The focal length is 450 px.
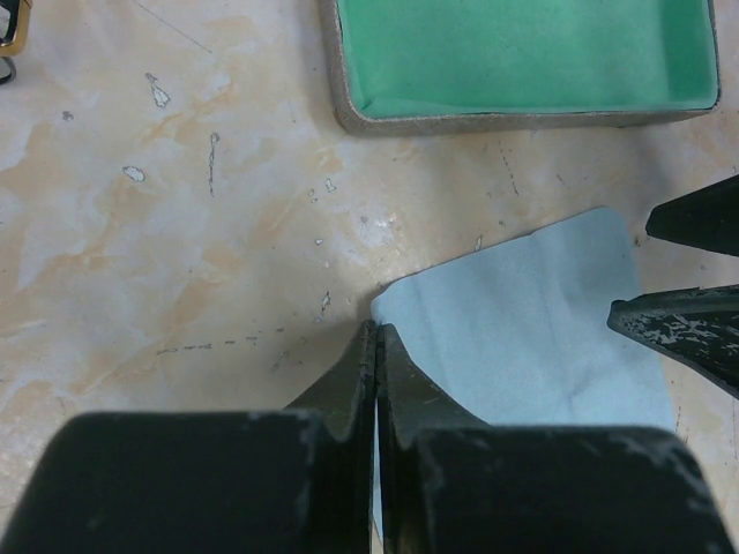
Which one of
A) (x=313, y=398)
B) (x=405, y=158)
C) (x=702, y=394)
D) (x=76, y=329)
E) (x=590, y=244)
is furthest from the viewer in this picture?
(x=702, y=394)

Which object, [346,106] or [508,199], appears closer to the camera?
[346,106]

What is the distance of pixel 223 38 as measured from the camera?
5.41 inches

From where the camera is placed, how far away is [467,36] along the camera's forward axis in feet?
0.530

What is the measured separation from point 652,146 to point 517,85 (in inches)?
2.87

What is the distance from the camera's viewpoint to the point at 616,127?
18.7 cm

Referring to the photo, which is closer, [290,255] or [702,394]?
[290,255]

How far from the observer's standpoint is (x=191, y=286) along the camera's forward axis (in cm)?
13.5

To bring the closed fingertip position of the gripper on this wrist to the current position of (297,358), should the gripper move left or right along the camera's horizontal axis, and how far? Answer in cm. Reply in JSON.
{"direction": "left", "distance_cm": 2.6}

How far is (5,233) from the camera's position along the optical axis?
0.120m

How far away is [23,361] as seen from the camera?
0.122 m

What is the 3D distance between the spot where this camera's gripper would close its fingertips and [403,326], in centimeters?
1.2

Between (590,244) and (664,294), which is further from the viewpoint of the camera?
(590,244)

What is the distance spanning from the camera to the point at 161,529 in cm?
2.9

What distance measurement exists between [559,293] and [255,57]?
0.139 meters

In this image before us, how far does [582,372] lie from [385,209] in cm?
10.5

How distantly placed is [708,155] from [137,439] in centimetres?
25.0

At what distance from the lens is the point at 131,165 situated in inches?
5.11

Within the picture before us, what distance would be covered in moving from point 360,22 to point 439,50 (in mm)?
29

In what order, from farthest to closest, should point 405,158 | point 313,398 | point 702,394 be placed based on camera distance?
point 702,394 > point 405,158 > point 313,398

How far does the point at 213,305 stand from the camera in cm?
13.7

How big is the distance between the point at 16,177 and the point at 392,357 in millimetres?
112

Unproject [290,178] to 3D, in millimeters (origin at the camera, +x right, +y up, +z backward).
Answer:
(-27, 32, -144)

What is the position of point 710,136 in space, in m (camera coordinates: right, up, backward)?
(0.154, 0.065, -0.204)

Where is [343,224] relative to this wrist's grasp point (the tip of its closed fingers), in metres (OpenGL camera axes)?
(-0.012, 0.037, -0.001)

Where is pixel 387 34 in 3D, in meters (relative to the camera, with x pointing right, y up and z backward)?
(0.004, 0.082, -0.151)

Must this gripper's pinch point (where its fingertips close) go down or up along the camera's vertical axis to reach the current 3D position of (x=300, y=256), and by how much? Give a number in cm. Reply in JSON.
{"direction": "up", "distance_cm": 2.6}
